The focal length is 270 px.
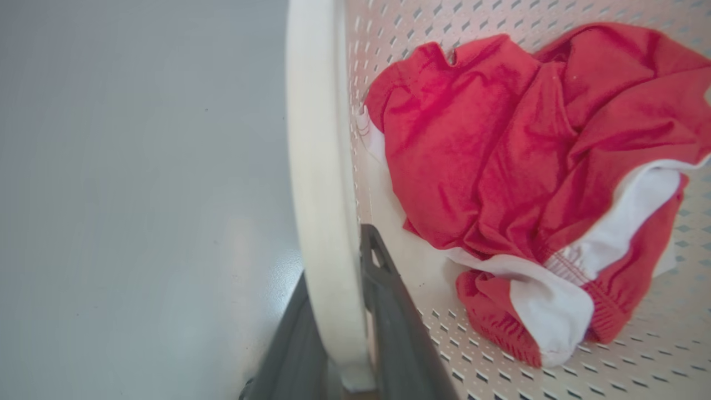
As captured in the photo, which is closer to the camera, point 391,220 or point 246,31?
point 391,220

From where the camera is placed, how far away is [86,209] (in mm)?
336

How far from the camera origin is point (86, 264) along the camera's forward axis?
332mm

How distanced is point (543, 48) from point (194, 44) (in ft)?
1.335

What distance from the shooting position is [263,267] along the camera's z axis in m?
0.359

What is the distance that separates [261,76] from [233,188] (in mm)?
157

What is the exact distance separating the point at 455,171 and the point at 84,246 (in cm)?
44.2

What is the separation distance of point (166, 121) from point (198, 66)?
8.7cm

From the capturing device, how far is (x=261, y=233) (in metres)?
0.360

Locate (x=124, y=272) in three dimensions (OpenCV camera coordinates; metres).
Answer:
(-0.289, 0.078, 0.337)

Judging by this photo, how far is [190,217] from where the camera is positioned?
350mm

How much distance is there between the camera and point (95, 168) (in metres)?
0.340

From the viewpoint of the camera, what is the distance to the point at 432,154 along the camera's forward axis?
0.190 meters

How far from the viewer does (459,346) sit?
15.9cm

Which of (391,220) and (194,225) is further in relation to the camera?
(194,225)

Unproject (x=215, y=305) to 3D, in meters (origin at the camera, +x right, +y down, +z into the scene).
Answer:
(-0.178, 0.122, 0.349)

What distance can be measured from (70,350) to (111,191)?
0.682ft

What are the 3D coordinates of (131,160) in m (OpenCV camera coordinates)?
(-0.287, -0.066, 0.346)

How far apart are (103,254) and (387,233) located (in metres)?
0.369

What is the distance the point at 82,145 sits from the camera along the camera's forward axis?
1.114 feet
